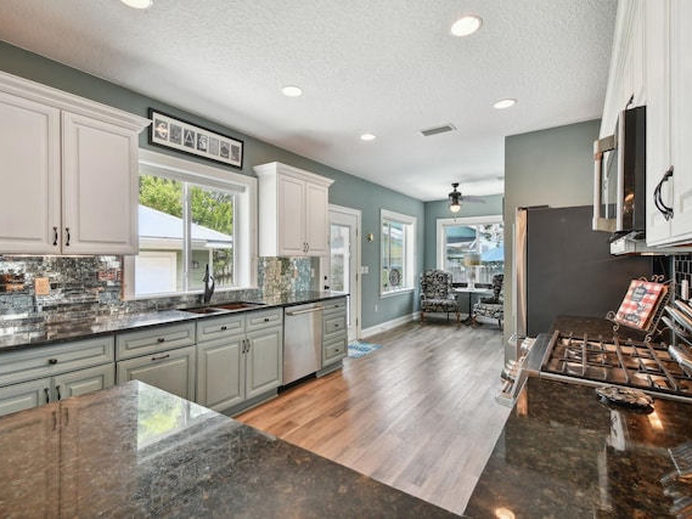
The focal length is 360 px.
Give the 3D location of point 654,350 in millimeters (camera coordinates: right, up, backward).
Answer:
(1347, -398, -1555)

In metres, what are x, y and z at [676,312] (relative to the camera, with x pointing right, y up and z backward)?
(0.99, -0.16, -1.07)

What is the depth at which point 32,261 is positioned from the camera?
7.50 feet

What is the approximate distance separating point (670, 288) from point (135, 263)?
351cm

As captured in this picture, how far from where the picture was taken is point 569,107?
310 cm

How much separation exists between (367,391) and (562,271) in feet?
6.76

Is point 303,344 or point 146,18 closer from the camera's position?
point 146,18

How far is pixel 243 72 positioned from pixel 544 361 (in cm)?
257

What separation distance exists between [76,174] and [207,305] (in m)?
1.52

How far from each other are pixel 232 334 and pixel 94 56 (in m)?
2.18

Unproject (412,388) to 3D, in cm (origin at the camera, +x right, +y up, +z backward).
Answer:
(68, -130, -359)

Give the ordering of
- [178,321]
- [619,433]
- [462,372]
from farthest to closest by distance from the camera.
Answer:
[462,372] > [178,321] > [619,433]

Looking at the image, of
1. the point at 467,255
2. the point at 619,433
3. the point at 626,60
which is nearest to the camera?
the point at 619,433

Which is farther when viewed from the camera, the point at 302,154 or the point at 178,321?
the point at 302,154

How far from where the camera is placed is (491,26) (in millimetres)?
2036

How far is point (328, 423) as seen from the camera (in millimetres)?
2851

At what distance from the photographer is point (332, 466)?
74 centimetres

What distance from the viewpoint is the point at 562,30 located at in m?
2.08

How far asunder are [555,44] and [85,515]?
295cm

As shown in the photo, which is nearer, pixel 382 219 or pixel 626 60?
pixel 626 60

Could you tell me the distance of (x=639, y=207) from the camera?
98 centimetres

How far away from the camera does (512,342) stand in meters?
2.64

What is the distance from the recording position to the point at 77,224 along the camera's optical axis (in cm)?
222
